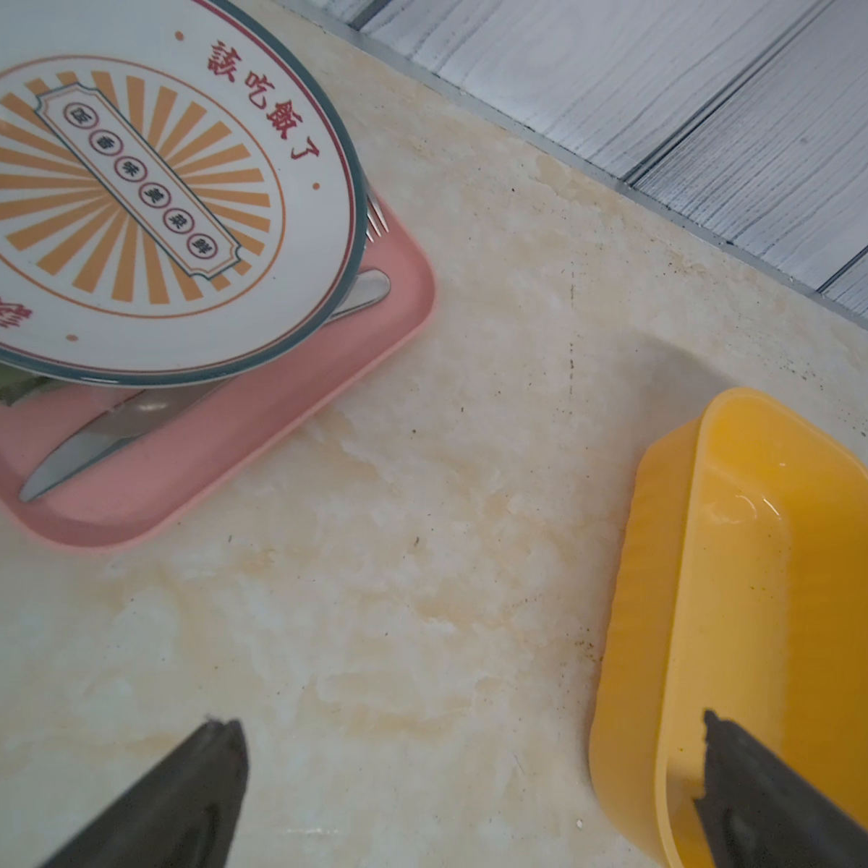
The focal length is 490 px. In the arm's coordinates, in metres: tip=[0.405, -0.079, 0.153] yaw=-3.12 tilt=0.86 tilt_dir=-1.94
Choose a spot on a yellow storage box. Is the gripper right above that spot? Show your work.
Yellow storage box: pixel (753, 628)
Where the gripper would land: (324, 666)
Offset right in the image ≈ 0.275 m
Offset up in the image ≈ 0.014 m
Image right, in the arm's axes = (cos(yaw), sin(yaw)) = (cos(-3.12), sin(-3.12)) = (-1.000, -0.022)
Image up, in the arm's axes = (-sin(yaw), cos(yaw)) = (0.022, -1.000)
Move = offset right · image right + offset up · image up = 0.275 · (-1.000, -0.022) + 0.014 · (0.022, -1.000) = (-0.275, -0.020) m
Target = tip + move = (0.405, -0.079) + (-0.275, -0.020) = (0.130, -0.099) m
Length of the move = √((-0.275)² + (-0.020)²) = 0.276 m
Lined up (within 0.02 m)? 0.276 ≥ 0.02, so no
